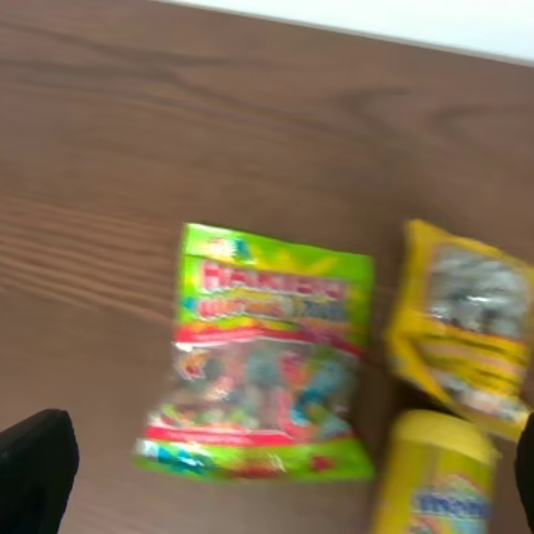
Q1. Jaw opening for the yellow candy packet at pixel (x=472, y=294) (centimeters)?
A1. 9.2 centimeters.

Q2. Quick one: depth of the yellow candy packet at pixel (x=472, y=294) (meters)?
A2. 0.334 meters.

